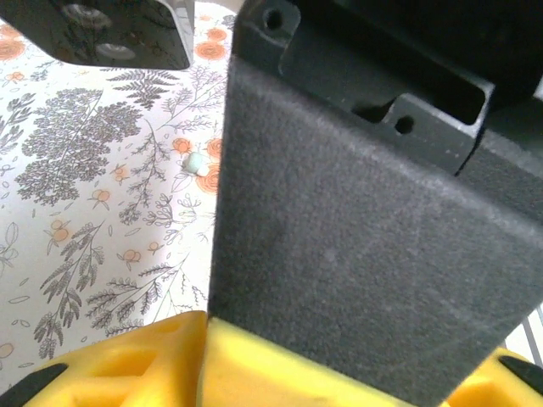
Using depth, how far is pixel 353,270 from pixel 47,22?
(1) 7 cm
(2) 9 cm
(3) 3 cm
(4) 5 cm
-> (2)
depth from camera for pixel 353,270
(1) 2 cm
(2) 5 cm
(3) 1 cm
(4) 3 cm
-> (2)
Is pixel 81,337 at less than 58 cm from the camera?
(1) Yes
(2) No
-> (1)
